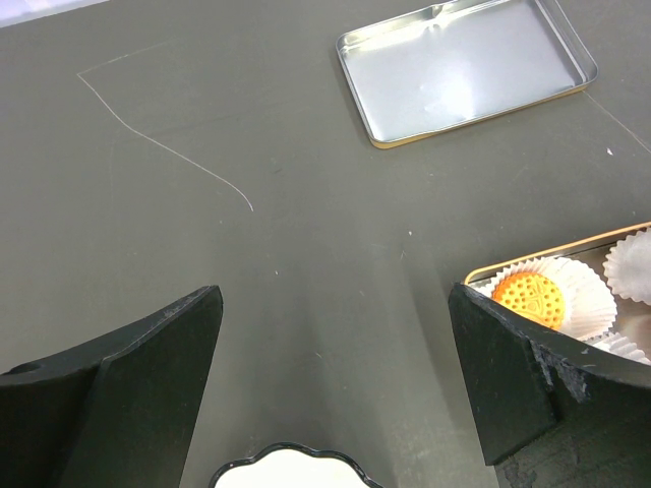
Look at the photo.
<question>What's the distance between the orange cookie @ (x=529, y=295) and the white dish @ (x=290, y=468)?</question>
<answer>around 18.0 centimeters</answer>
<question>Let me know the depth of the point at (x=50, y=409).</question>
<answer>around 6.2 centimeters</answer>
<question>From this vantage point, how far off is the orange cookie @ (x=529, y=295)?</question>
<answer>around 25.4 centimeters</answer>
